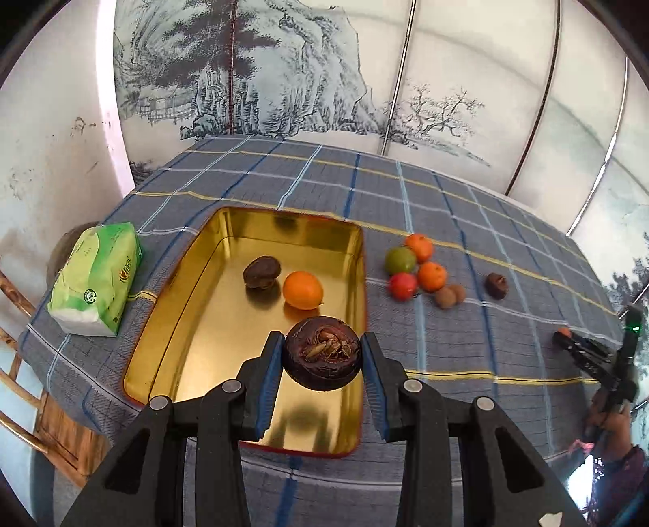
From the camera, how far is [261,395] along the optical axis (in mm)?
73

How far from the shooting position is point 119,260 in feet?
0.689

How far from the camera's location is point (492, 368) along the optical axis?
0.733 ft

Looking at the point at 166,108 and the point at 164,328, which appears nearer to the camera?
the point at 164,328

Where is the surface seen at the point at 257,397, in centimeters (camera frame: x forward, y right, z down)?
(7.2, -2.1, 3.9)

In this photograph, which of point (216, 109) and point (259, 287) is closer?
point (259, 287)

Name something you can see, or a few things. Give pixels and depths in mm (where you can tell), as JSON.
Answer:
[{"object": "green tissue pack", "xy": [97, 279]}, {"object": "wooden chair", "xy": [59, 432]}, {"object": "orange", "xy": [302, 290], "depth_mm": 234}, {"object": "brown fruit", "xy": [261, 273], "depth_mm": 245}, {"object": "gold tin tray", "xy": [194, 324], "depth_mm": 224}, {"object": "dark brown mangosteen", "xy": [321, 354], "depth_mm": 102}]

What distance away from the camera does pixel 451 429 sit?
2.41 inches

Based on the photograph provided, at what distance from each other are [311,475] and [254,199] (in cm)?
38.2

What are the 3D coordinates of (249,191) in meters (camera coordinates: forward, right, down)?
(0.402, -0.128, -0.147)

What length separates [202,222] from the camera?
1.008ft

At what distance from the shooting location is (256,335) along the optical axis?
229 millimetres

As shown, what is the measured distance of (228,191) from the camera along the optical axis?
398 millimetres

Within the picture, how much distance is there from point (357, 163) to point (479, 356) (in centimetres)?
47.8

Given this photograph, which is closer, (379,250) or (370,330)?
(370,330)

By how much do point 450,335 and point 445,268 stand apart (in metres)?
0.113

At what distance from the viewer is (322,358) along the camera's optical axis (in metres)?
0.101

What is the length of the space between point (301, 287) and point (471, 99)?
785mm
